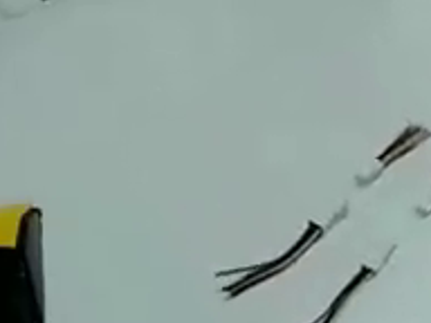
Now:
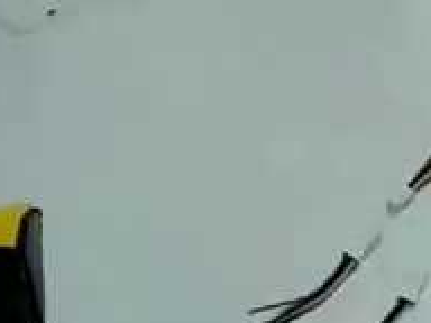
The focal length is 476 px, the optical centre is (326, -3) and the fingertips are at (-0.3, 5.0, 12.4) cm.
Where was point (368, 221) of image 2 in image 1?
[337, 193]
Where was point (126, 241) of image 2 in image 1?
[107, 210]
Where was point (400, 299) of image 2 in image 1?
[363, 267]
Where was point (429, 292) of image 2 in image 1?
[394, 262]
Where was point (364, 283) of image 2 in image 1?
[329, 251]
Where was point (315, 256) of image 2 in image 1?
[283, 225]
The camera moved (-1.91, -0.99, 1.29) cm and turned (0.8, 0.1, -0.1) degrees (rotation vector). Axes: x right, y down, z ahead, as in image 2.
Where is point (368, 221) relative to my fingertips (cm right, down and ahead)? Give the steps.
Match in image 1: (337, 193)
Lens distortion: too large to triangulate
Estimated depth ~ 26.7 cm
Right of the camera ~ 2.6 cm
Down from the camera ~ 13.7 cm
Offset = (right, down, depth) - fingertips = (2.6, 13.7, 26.7) - (-0.3, 5.0, 12.4) = (2.9, 8.7, 14.3) cm
Between the fingers? no
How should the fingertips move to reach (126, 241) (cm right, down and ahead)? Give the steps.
Match in image 1: (107, 210)
Lens distortion: too large to triangulate
Estimated depth ~ 23.0 cm
Right of the camera ~ -11.4 cm
Down from the camera ~ 14.0 cm
Offset = (right, down, depth) - fingertips = (-11.4, 14.0, 23.0) - (-0.3, 5.0, 12.4) = (-11.1, 9.0, 10.6) cm
Between the fingers? no
